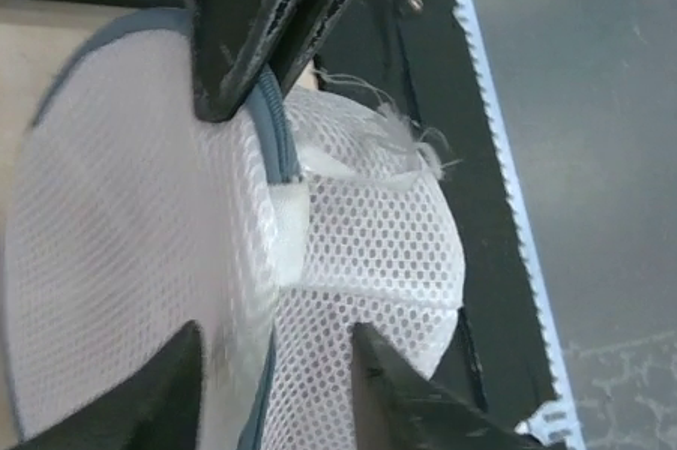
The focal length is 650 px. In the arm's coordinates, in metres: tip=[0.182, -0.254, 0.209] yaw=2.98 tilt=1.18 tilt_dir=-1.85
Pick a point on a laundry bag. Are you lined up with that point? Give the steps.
Laundry bag: at (255, 225)
Spot straight below the gripper: (276, 341)
Offset right in the picture ≈ -0.008 m
Offset up in the picture ≈ 0.025 m
Picture right, in the arm's axes = (cos(yaw), sin(yaw)) = (cos(2.98), sin(2.98)) = (-0.987, 0.161)
Picture up, in the arm's axes = (-sin(yaw), cos(yaw)) = (-0.161, -0.987)
Move = offset right × picture right + offset up × picture up = -0.008 × (-0.987, 0.161) + 0.025 × (-0.161, -0.987) = (0.004, -0.026) m
Goal = tip + move = (0.182, -0.254) + (0.004, -0.026) = (0.186, -0.280) m
Distance to move = √(0.004² + (-0.026)²) = 0.026 m
Lined up (within 0.02 m)? 0.026 ≥ 0.02, so no
